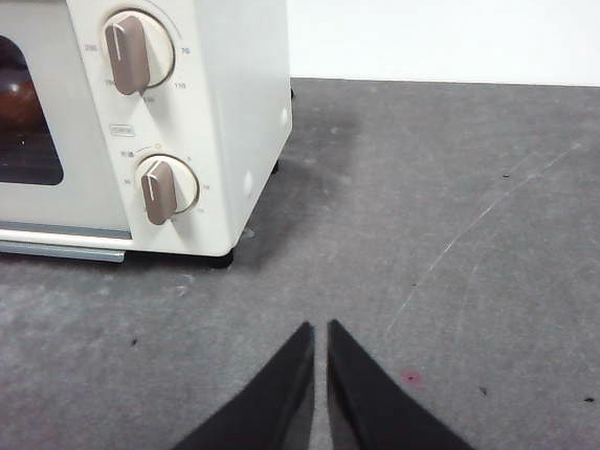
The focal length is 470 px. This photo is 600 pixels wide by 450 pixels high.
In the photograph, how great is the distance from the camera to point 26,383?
0.255 metres

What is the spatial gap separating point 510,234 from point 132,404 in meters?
0.280

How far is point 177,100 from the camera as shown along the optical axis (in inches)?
9.49

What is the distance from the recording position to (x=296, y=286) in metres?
0.313

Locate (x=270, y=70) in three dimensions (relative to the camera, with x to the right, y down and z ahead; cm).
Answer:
(-2.2, -11.6, 35.6)

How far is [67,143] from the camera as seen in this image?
27.2 cm

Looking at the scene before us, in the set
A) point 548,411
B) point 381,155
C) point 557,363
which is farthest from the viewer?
point 381,155

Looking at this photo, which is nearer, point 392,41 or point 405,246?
point 405,246

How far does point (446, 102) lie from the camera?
600 mm

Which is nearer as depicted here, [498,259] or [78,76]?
[78,76]

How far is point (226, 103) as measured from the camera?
264 millimetres

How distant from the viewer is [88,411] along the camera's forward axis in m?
0.240

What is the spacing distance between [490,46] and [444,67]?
63mm

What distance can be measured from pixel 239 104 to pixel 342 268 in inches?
5.10

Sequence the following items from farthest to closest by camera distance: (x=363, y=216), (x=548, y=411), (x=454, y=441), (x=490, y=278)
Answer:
(x=363, y=216)
(x=490, y=278)
(x=548, y=411)
(x=454, y=441)

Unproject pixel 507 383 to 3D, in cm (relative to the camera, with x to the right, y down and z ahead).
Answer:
(10.8, 8.3, 24.3)

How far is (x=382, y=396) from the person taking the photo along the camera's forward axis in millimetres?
82

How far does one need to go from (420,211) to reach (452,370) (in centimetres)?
16.1

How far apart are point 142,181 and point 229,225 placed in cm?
5.8

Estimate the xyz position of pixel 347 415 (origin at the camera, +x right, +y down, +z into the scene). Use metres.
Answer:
(0.008, 0.034, 0.085)

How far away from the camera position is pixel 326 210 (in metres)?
0.390

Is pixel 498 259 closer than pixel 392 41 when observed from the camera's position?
Yes
